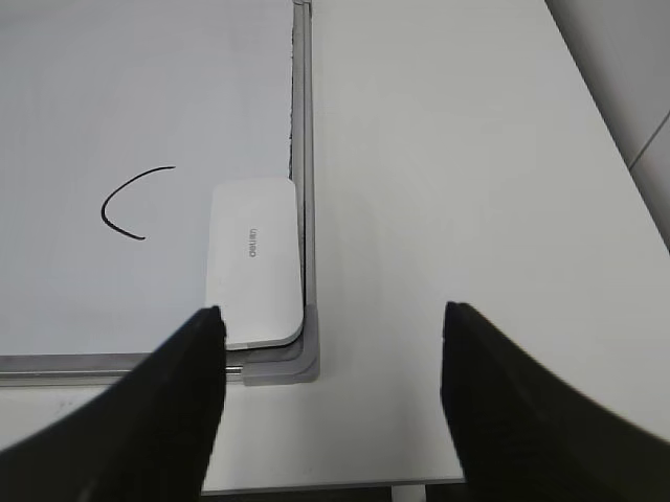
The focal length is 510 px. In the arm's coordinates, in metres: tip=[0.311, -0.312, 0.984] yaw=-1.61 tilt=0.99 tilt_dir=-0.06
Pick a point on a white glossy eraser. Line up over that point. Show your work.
White glossy eraser: at (254, 282)
Spot straight below the gripper: (314, 472)
Gap right in the picture ≈ -0.039 m
Gap up in the picture ≈ 0.112 m
Picture right, in the arm's axes = (cos(yaw), sin(yaw)) = (cos(-1.61), sin(-1.61)) = (-0.039, -0.999)
Picture up, in the arm's axes = (-sin(yaw), cos(yaw)) = (0.999, -0.039)
Move = gap right · picture right + gap up · picture up = -0.039 · (-0.039, -0.999) + 0.112 · (0.999, -0.039) = (0.113, 0.035) m
New position = tip + move = (0.311, -0.312) + (0.113, 0.035) = (0.424, -0.277) m
Length of the move = √(0.113² + 0.035²) = 0.118 m
Lined up before moving (within 0.02 m)? 0.118 ≥ 0.02, so no
